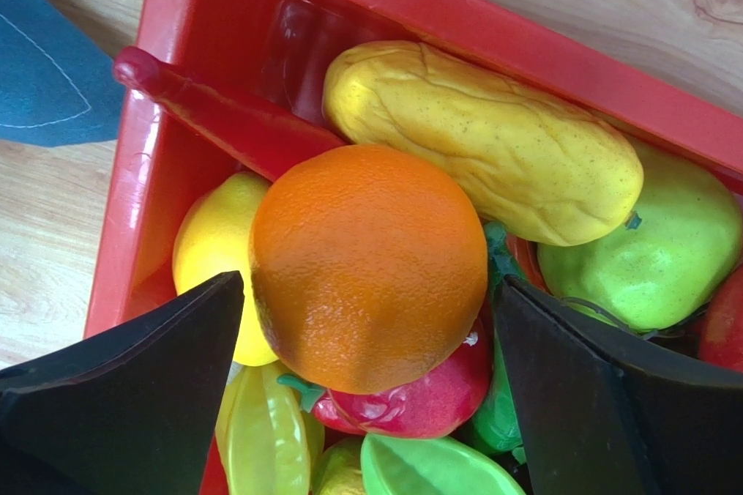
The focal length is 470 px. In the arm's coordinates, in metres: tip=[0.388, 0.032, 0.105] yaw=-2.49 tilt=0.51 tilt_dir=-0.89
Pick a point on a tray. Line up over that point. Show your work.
Tray: pixel (168, 34)
Spot straight below the gripper: (364, 284)
Gap right in the image ≈ -0.054 m
Gap up in the image ≈ 0.074 m
Image right, in the arm's axes = (cos(yaw), sin(yaw)) = (cos(-2.49), sin(-2.49)) = (-0.795, -0.606)
Image up, in the arm's axes = (-sin(yaw), cos(yaw)) = (0.606, -0.795)
Move = gap right × image right + gap up × image up = -0.054 × (-0.795, -0.606) + 0.074 × (0.606, -0.795) = (0.088, -0.026) m
Goal = tip + move = (0.388, 0.032) + (0.088, -0.026) = (0.476, 0.006) m
Distance to move = √(0.088² + (-0.026)²) = 0.092 m
Lined up before the move (within 0.02 m)? 0.092 ≥ 0.02, so no
